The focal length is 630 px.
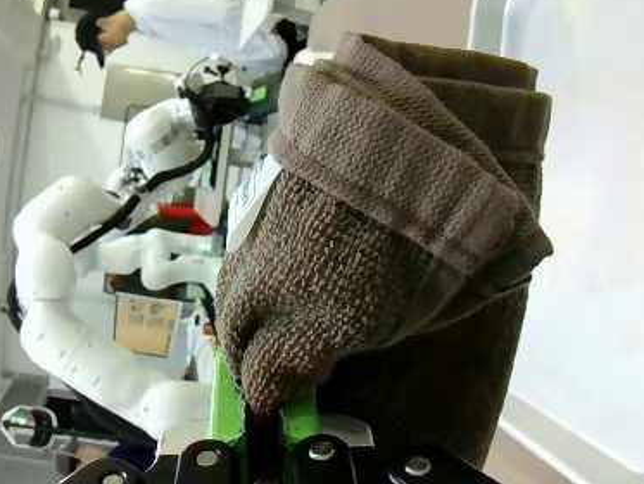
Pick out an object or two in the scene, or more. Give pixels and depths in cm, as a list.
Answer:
- brown towel (396, 235): 12.1 cm

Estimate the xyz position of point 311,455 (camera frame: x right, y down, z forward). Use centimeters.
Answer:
(-0.1, 3.8, 10.8)

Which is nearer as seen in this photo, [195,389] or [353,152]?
[353,152]

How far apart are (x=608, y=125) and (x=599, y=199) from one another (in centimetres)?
4.8

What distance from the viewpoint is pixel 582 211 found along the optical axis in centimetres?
40.3

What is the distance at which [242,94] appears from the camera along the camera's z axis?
1.247 metres

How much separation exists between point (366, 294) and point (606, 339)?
0.995ft

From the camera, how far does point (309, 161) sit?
0.400ft

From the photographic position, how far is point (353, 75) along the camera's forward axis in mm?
125

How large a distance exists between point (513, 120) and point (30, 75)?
643.1 cm

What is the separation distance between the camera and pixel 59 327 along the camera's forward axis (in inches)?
39.17

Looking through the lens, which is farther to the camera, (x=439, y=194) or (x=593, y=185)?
(x=593, y=185)

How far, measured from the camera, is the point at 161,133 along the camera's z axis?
1237mm

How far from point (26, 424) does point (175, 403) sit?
1.739 m

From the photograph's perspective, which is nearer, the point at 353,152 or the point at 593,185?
the point at 353,152

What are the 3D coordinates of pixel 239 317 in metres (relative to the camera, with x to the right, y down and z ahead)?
(-0.017, 0.015, 0.126)

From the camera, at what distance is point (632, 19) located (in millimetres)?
356

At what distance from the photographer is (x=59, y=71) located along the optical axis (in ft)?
18.814
